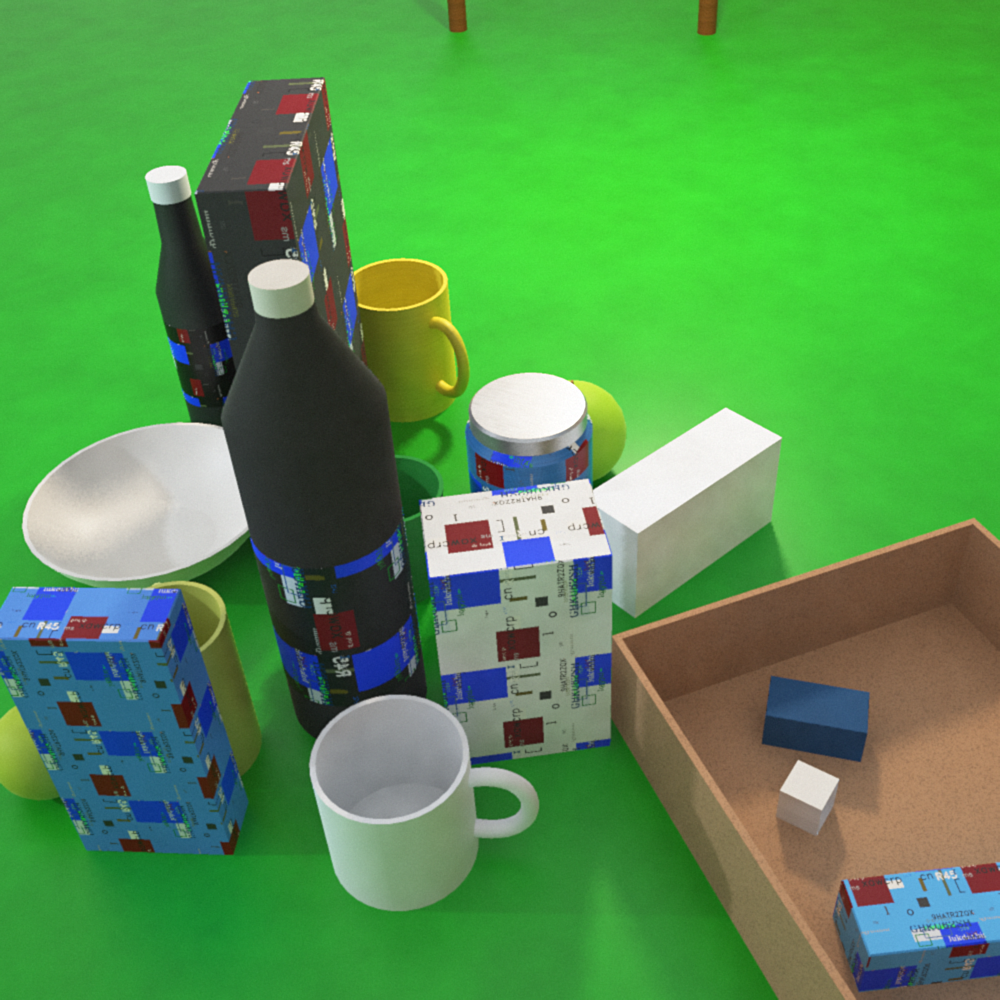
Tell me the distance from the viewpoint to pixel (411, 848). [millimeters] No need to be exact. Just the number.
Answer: 607
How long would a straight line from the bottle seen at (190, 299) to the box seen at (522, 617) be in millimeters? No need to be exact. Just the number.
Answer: 423
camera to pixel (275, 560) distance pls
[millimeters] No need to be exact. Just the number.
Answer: 638
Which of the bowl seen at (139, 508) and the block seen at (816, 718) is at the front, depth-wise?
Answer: block
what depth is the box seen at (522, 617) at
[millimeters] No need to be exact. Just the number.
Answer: 639
